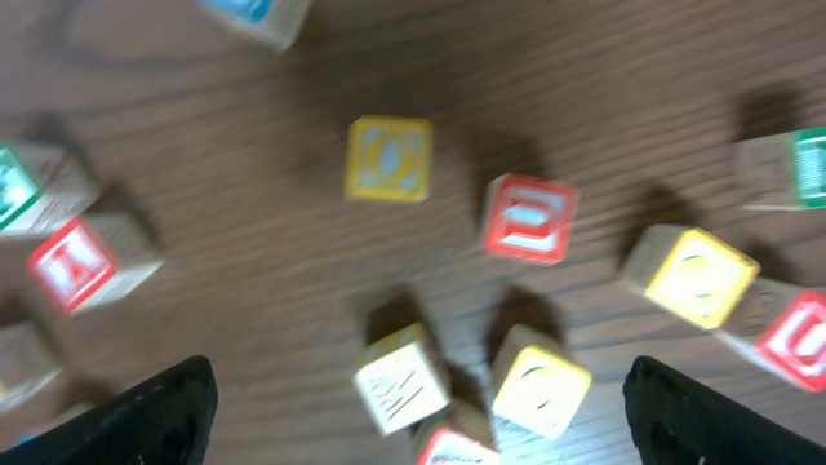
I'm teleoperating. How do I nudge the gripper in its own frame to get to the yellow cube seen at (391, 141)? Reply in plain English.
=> The hand-frame displacement from the fingertips to the yellow cube seen at (391, 141) is 0.009 meters left, 0.032 meters up and 0.093 meters forward.
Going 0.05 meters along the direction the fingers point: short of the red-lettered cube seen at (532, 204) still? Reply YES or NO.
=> YES
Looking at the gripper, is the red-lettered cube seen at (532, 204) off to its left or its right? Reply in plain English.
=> Measured against the claw, the red-lettered cube seen at (532, 204) lies right.
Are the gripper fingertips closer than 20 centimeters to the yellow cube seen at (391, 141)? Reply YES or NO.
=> YES
